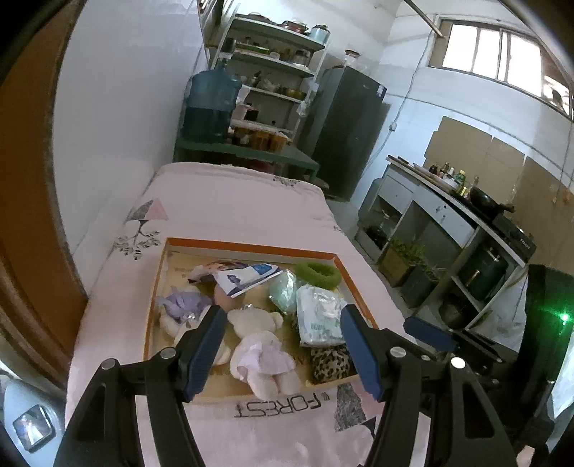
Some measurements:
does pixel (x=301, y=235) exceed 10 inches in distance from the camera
yes
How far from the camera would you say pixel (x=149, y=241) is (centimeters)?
32.5
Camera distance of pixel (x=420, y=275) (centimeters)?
120.7
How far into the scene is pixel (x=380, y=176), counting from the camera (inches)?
85.9
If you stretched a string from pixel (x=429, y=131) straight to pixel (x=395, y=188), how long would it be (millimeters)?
902
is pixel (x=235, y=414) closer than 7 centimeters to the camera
no
